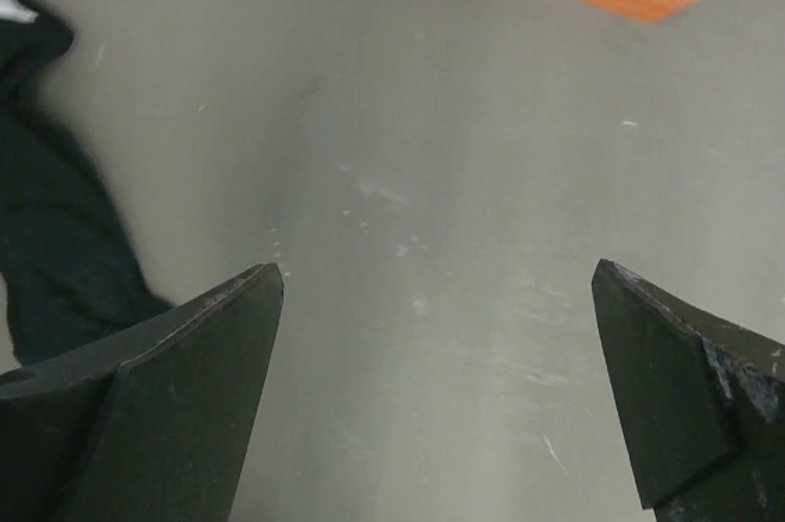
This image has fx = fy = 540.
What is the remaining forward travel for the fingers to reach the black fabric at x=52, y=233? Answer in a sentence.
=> I'd say 81 mm.
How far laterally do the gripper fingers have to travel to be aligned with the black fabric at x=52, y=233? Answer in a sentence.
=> It's 194 mm left.
